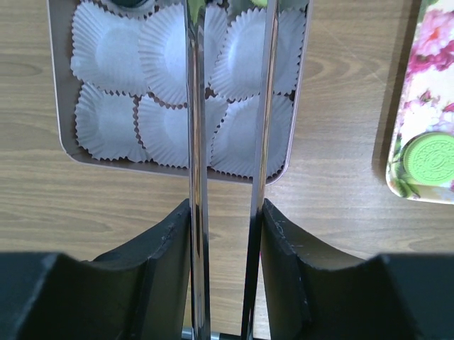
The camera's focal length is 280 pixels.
What's the straight-line gap from fingertip to the floral tray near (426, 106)?
196 millimetres

